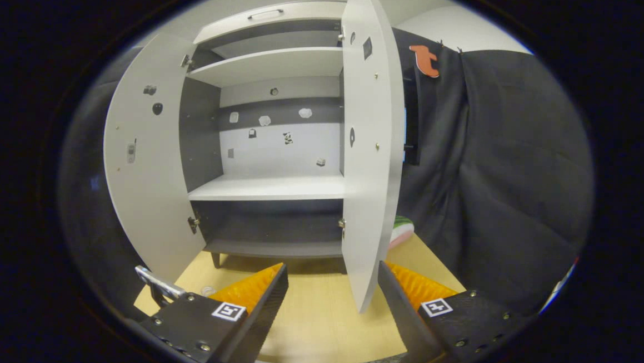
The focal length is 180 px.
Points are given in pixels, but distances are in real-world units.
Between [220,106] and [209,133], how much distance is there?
0.16 metres

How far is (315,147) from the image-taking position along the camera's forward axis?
69.5cm

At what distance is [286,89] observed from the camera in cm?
61.2

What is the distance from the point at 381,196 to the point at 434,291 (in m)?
0.14

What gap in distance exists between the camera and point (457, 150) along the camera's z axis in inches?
29.62

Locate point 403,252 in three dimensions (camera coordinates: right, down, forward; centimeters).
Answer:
(35.3, 34.7, 65.8)

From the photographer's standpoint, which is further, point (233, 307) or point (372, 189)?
point (372, 189)

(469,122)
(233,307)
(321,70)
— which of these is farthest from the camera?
(469,122)

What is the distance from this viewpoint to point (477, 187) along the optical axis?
0.68 metres

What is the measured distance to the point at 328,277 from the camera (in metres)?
0.58

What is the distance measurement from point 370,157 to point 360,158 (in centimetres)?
5.6

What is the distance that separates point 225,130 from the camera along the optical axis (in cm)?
64.7

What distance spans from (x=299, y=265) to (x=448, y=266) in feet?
3.41

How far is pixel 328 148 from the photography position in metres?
0.70

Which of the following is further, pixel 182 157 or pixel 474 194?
pixel 474 194

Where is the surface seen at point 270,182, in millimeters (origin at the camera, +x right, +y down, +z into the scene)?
(-168, 2, 568)

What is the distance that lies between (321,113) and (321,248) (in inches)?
22.48

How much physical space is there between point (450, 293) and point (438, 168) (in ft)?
3.08

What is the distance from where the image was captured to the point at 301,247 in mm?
587

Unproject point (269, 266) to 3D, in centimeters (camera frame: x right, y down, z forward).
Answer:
(-21.6, 38.0, 61.4)

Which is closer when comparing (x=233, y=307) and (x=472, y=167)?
(x=233, y=307)

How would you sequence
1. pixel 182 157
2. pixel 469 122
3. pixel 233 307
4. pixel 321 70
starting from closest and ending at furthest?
pixel 233 307
pixel 182 157
pixel 321 70
pixel 469 122

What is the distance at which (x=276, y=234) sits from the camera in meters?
0.65
